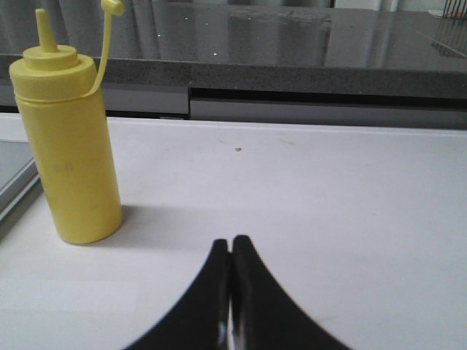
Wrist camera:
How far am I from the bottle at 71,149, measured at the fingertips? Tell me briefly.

21.6 cm.

